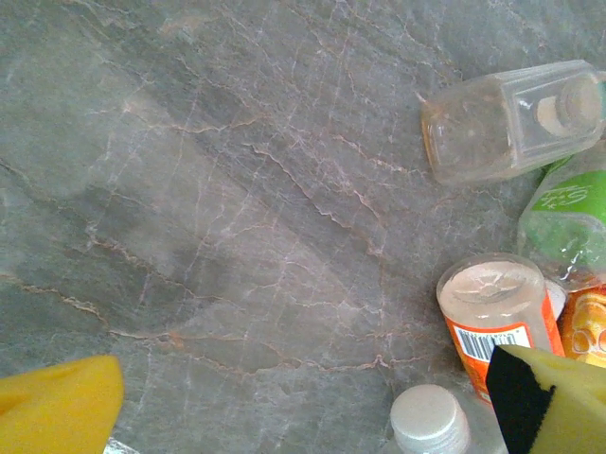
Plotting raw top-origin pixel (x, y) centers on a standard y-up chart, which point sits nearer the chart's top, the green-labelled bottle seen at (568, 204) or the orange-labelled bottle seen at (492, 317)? the orange-labelled bottle
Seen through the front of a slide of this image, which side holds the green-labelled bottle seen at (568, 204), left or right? right
